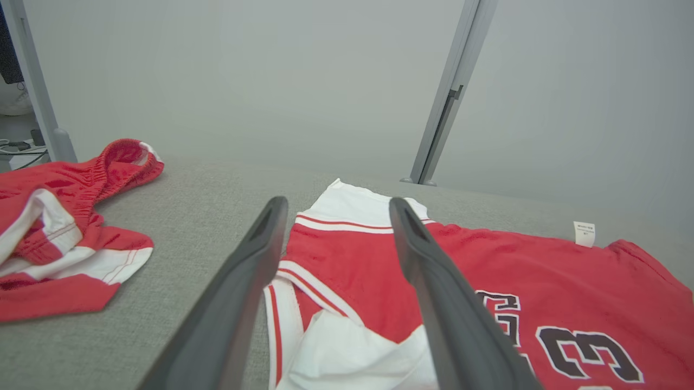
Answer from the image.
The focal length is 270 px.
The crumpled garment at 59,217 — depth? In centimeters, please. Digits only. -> 19.3
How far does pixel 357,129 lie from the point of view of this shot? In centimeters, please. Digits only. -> 67.7
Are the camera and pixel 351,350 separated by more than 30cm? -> No
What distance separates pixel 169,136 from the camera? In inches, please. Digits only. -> 26.9
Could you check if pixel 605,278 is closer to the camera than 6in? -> No
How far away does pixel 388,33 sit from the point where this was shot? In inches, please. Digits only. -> 22.5
